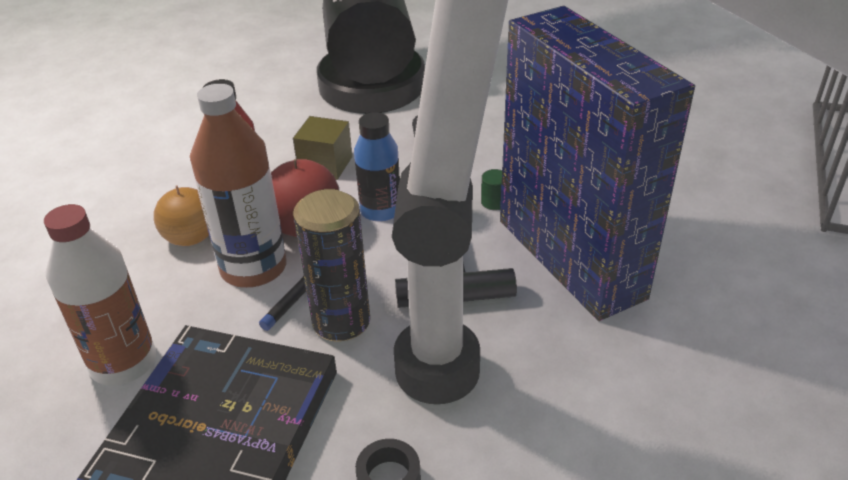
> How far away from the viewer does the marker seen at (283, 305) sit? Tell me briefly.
Roughly 0.728 m.
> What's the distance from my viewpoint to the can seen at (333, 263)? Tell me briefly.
The can seen at (333, 263) sits about 0.643 m away.
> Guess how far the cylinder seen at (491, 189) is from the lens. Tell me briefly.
About 0.827 m from the camera.
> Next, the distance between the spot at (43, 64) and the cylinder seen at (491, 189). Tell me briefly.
My estimate is 0.707 m.
